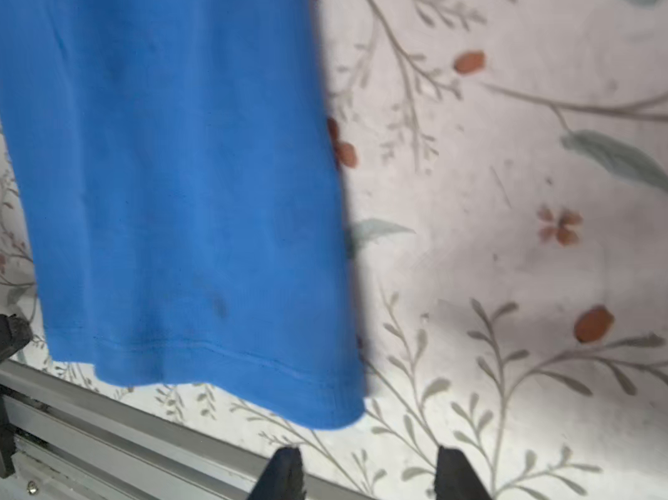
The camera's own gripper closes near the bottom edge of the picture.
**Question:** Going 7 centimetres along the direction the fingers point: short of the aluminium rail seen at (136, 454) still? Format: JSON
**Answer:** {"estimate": true}

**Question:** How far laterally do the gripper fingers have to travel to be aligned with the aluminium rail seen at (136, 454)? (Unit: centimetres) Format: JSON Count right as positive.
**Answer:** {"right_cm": -12.6}

